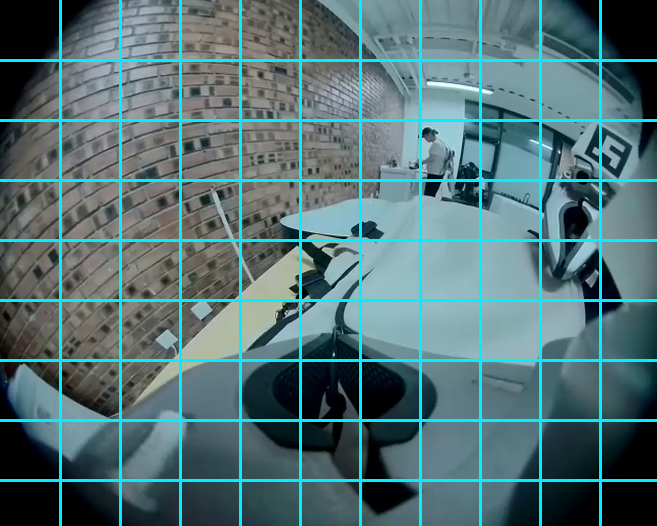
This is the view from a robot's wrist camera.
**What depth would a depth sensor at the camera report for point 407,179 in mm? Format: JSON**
{"answer_mm": 2018}

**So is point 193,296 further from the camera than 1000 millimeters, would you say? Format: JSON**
{"answer": false}

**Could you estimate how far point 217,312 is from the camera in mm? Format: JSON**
{"answer_mm": 723}

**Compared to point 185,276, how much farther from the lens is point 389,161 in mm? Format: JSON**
{"answer_mm": 1859}

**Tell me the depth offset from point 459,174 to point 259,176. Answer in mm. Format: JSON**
{"answer_mm": -1821}

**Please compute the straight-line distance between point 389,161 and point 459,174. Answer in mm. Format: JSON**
{"answer_mm": 1738}

